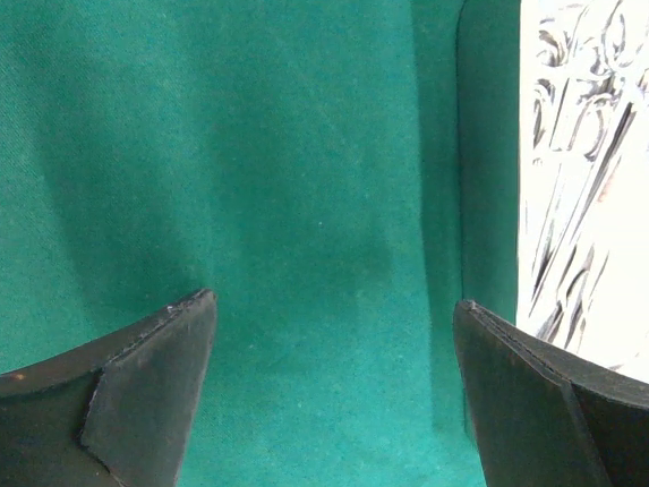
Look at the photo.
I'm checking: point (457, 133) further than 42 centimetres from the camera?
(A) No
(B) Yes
(A)
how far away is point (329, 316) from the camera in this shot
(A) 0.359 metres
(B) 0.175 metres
(B)
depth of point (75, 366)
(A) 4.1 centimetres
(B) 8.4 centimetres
(B)
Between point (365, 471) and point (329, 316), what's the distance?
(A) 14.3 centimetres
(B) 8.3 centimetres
(B)
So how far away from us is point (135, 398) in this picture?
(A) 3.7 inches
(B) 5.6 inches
(A)
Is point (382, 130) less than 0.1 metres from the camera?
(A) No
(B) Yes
(A)
